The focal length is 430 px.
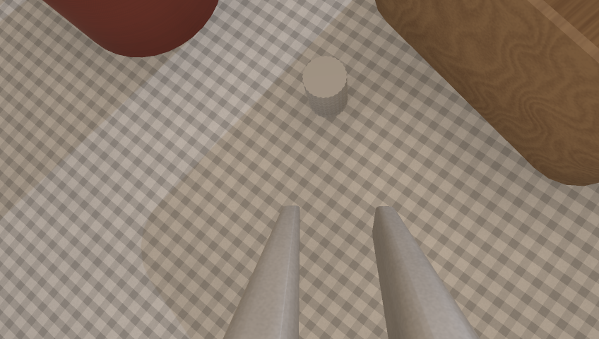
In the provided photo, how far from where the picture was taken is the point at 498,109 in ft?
0.606

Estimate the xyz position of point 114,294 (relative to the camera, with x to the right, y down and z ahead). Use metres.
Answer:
(-0.090, 0.061, 0.208)

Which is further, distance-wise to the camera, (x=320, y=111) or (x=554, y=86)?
(x=320, y=111)

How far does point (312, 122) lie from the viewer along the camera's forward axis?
212 millimetres

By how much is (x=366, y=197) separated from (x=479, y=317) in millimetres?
71

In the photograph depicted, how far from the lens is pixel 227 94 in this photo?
8.65 inches

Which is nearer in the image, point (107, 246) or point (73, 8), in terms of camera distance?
point (73, 8)

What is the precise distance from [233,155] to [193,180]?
0.024 metres

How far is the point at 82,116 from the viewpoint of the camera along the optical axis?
22.8 cm

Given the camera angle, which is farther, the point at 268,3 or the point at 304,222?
the point at 268,3

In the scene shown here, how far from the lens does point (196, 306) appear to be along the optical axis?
0.202 m

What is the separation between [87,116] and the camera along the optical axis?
22.7 cm

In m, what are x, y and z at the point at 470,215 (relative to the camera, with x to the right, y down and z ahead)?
(0.078, 0.021, 0.195)

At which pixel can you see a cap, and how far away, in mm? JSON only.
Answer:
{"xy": [325, 86], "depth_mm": 184}

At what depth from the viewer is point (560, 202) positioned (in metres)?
0.191

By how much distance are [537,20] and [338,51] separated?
0.338 ft

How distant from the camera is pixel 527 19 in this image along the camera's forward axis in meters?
0.132

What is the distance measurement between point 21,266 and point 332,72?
0.182 meters
